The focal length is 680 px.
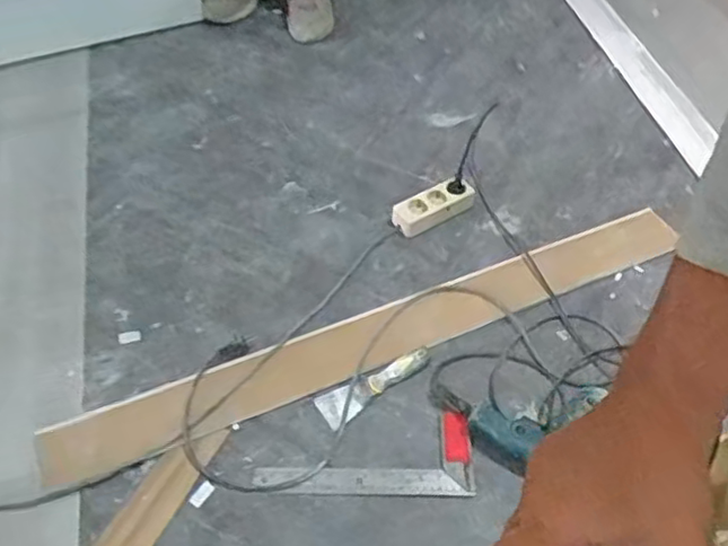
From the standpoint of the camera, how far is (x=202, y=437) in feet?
3.185

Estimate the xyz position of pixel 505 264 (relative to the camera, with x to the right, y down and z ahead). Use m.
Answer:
(0.246, -0.015, 1.193)

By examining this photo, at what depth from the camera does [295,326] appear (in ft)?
3.623

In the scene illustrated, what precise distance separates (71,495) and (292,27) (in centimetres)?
120.1

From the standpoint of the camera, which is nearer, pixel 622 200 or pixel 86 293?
pixel 86 293

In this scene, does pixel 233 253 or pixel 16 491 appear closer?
pixel 16 491

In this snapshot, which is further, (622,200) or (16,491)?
(622,200)

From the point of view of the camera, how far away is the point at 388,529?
2.955 feet

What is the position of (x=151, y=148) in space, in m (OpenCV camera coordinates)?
(-0.447, -0.262, 1.439)

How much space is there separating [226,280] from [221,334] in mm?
113

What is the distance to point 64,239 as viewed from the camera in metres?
1.215

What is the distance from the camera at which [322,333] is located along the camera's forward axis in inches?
42.89

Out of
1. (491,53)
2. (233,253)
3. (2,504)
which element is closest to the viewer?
(2,504)

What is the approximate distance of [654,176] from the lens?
138.9 centimetres

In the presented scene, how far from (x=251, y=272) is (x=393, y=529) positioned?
499mm

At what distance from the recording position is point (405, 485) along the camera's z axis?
0.930m

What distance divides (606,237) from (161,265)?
80.1 centimetres

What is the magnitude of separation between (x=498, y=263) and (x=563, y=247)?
12.8cm

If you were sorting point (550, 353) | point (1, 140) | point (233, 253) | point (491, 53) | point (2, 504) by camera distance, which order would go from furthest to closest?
point (491, 53)
point (1, 140)
point (233, 253)
point (550, 353)
point (2, 504)

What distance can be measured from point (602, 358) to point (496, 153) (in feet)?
1.697

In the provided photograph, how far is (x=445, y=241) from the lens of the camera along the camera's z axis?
4.055ft

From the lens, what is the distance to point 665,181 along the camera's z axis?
136.7cm

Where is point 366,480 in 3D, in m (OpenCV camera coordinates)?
(0.003, 0.283, 0.934)
